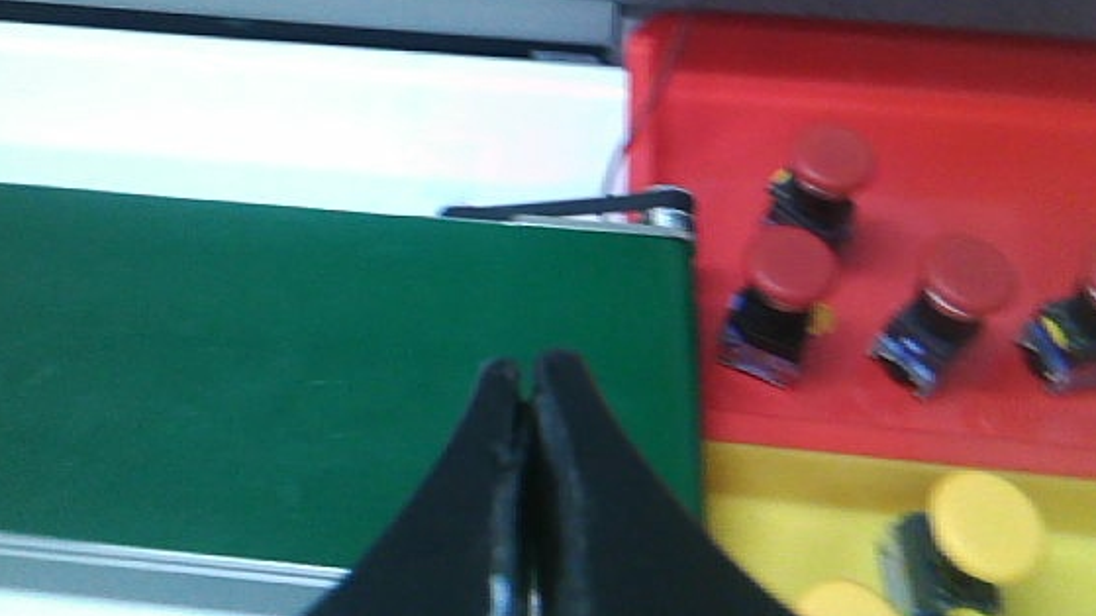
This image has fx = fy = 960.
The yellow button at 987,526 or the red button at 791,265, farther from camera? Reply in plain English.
Between the yellow button at 987,526 and the red button at 791,265, the more distant from the lens is the red button.
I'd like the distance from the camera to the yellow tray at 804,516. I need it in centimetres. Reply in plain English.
In this image, the depth of the yellow tray at 804,516 is roughly 40 cm.
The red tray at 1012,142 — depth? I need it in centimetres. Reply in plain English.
The estimated depth of the red tray at 1012,142 from the camera is 54 cm.
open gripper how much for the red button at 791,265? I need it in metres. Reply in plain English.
A gripper closing on the red button at 791,265 needs an opening of about 0.03 m.
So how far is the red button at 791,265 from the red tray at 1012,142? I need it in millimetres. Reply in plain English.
In the real scene, the red button at 791,265 and the red tray at 1012,142 are separated by 221 mm, point to point.
